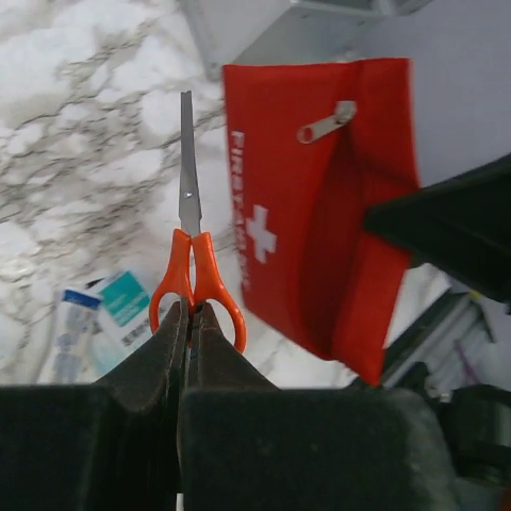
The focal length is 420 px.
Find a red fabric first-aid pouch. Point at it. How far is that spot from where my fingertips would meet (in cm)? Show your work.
Where the fingertips would meet: pixel (195, 313), depth ≈ 14.9 cm
Red fabric first-aid pouch: pixel (320, 279), depth ≈ 25.0 cm
Ahead = object depth - fingertip depth = 25.0 - 14.9 = 10.1 cm
Right of the fingertips ≈ 7.1 cm
Down from the fingertips ≈ -0.7 cm
Total distance = √(ahead² + right² + down²) = √(10.1² + 7.1² + (-0.7)²) = 12.4 cm
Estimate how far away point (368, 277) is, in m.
0.24
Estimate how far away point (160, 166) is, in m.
0.37
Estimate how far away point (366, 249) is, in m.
0.24
